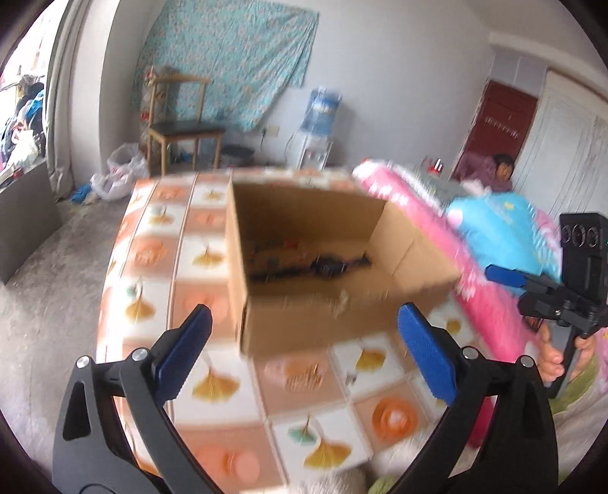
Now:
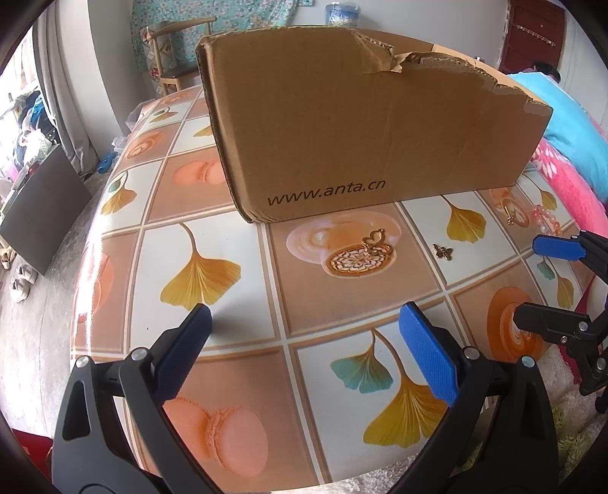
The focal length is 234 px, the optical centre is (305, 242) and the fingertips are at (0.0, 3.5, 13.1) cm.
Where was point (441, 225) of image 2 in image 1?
[353, 362]
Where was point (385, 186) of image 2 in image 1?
[323, 339]
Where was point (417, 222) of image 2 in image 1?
[338, 360]
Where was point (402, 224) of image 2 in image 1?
[328, 363]
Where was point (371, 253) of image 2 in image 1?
[308, 379]
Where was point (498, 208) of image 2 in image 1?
[400, 344]
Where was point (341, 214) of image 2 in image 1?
[295, 355]
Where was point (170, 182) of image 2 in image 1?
[182, 307]
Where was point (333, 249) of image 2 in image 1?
[289, 376]
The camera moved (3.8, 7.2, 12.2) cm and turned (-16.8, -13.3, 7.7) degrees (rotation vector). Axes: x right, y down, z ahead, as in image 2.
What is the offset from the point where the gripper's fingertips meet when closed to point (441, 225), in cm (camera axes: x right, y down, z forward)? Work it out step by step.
In image 1: (353, 362)
Lens distortion: too large to triangulate
Depth by eye ≈ 15.0 cm
Right of the camera ≈ 9.9 cm
Down from the camera ≈ -1.2 cm
Offset = (right, down, depth) - fingertips = (9.9, -1.2, 15.0) - (0.0, 3.5, 13.1) = (9.9, -4.7, 1.9) cm
Between the fingers? no
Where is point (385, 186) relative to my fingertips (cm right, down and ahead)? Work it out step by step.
In image 1: (323, 339)
Lens distortion: too large to triangulate
Depth by eye ≈ 14.4 cm
Right of the camera ≈ 5.2 cm
Down from the camera ≈ -3.7 cm
Offset = (right, down, depth) - fingertips = (5.2, -3.7, 14.4) - (0.0, 3.5, 13.1) = (5.2, -7.2, 1.3) cm
Between the fingers? no
